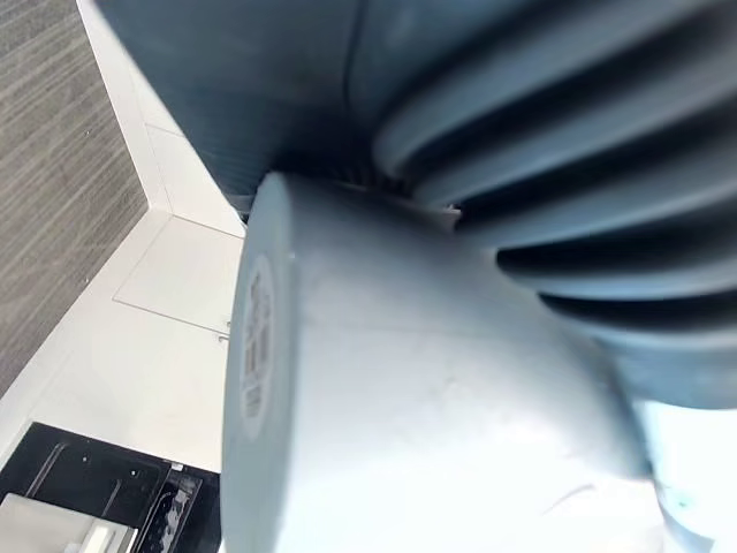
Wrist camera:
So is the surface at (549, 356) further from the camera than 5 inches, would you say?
No.
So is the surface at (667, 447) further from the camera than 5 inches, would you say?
No.
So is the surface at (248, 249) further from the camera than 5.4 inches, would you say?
No.
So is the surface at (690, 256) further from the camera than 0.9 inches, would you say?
Yes.
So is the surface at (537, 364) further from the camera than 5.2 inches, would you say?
No.
